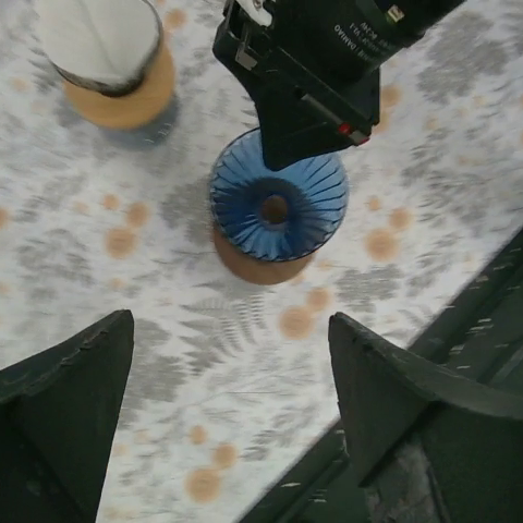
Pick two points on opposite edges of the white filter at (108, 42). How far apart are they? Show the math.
Actual span ~ 10.3 cm
Edge pixels: (41, 42), (157, 42)
Span in the image = 157 - 41 = 116 px
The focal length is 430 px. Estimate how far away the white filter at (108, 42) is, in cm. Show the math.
Depth = focal length * actual span / span in the image = 430 * 10.3 / 116 = 38.2 cm
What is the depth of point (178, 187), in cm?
54.3
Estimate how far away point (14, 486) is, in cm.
6.9
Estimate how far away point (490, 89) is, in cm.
57.2
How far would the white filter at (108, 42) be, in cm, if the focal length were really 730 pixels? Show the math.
Depth = focal length * actual span / span in the image = 730 * 10.3 / 116 = 64.8 cm
